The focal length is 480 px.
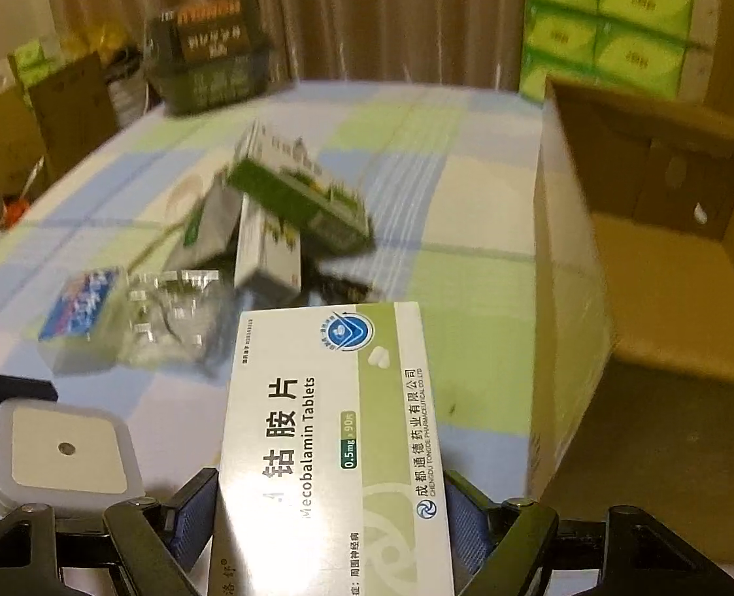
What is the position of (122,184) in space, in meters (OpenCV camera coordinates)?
(-0.289, -0.145, 0.529)

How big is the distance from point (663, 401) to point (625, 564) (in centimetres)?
8.4

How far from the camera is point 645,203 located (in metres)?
0.40

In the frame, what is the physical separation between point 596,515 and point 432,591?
0.11 m

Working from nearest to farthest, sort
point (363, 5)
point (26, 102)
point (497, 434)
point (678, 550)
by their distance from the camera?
point (678, 550) → point (497, 434) → point (26, 102) → point (363, 5)

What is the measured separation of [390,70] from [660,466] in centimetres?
160.7

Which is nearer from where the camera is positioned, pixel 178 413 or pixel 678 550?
pixel 678 550

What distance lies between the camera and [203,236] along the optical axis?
0.36 meters

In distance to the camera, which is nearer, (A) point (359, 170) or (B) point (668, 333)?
(B) point (668, 333)

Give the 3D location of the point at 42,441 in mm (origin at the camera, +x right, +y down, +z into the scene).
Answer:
(-128, 53, 157)

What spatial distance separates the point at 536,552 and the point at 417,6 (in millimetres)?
1605

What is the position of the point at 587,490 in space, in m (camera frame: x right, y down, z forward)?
(0.086, 0.071, 0.165)

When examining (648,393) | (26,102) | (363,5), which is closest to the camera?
(648,393)

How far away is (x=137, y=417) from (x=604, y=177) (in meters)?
0.42

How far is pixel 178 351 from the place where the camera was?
0.30 meters

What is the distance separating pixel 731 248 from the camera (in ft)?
1.24

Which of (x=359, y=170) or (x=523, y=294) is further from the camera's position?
(x=359, y=170)

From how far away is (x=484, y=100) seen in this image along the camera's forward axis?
0.68 metres

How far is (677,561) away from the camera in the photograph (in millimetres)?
64

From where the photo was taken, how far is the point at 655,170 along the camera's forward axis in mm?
378

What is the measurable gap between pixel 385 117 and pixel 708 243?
42.3 cm

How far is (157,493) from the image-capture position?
0.23 m

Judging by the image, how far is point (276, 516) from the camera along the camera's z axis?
4.71 inches
